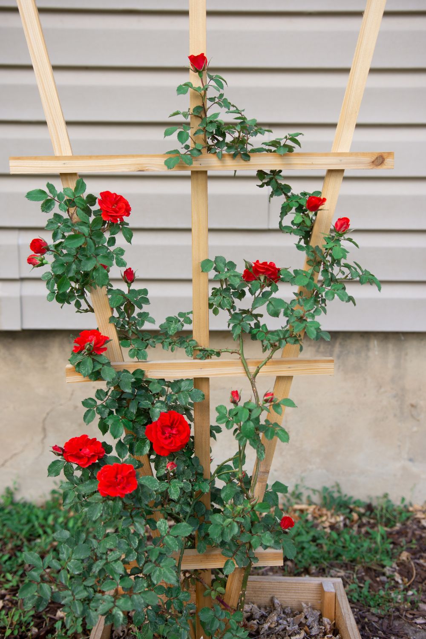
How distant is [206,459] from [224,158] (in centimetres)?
88

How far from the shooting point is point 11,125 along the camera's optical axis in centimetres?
220

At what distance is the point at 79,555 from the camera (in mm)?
1195

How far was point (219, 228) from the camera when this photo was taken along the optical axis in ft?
7.43

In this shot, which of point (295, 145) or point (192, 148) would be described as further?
point (295, 145)

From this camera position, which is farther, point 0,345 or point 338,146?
point 0,345

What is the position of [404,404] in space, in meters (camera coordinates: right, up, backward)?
(0.99, -0.44, -2.44)

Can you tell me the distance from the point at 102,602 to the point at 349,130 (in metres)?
1.35

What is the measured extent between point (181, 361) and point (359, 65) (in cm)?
92

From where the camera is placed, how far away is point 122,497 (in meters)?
1.21

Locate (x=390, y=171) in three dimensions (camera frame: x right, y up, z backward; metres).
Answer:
(0.84, 0.70, -2.22)

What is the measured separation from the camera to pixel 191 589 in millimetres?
1718

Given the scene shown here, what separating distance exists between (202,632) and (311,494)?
1.10 meters

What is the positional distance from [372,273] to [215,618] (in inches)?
66.7

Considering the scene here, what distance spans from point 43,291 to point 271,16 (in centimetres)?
166

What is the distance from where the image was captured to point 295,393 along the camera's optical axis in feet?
7.89

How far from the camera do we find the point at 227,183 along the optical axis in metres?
2.24

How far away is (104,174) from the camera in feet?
7.22

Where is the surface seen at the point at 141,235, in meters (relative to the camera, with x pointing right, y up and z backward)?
(-0.35, 0.41, -2.27)

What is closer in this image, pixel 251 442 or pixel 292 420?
pixel 251 442

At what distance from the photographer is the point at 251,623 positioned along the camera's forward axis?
158 cm
